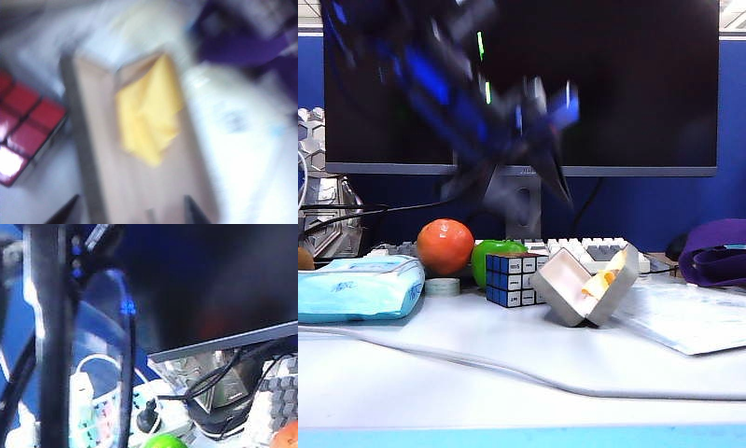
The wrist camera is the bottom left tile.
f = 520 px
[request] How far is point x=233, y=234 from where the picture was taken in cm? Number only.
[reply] 43.6
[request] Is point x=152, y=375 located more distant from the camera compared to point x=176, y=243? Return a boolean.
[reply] true
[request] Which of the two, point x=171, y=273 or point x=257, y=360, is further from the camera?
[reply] point x=257, y=360
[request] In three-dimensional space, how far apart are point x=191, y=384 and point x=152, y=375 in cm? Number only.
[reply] 18.2
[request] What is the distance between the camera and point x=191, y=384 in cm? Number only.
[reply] 73.8
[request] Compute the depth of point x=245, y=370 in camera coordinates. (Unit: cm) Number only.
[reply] 71.1
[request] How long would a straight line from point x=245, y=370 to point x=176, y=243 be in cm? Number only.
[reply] 28.9
